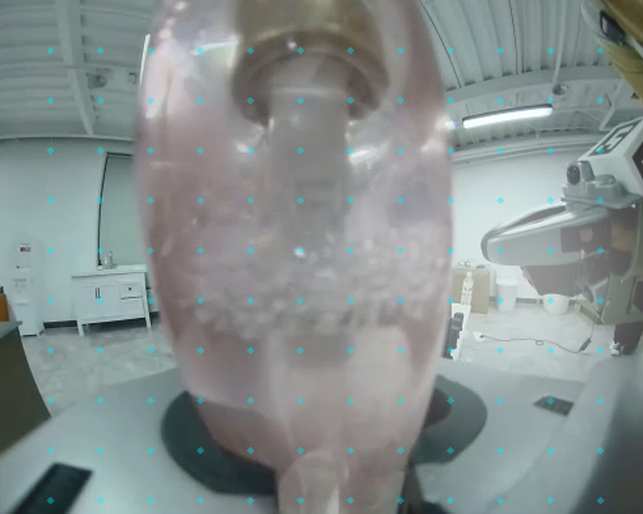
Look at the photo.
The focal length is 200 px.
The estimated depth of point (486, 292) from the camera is 2.30 m.
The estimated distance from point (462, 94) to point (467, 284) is 2.26 m.
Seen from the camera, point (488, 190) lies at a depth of 2.78 m.
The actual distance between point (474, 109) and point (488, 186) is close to 1.41 m.
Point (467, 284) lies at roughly 1.15 m from the camera.
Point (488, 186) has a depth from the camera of 2.77 m.
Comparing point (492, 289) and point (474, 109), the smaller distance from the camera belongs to point (474, 109).
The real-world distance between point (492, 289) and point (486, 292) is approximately 0.77 m.
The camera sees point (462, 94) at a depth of 1.62 m.
